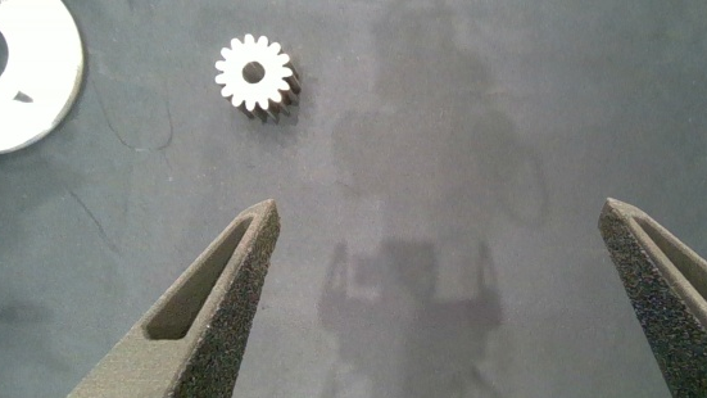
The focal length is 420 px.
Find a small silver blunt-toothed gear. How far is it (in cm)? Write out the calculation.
Position in the image: (257, 78)
Edges: (236, 107), (280, 47)
Apparent size = √((280 − 236)² + (107 − 47)²) = 74 px
Actual size ≈ 4.9 cm
Distance = focal length × actual size / apparent size = 420 × 4.9 / 74 = 27.8 cm
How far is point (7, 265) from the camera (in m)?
0.297
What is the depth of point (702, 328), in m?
0.081
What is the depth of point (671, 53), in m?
0.315
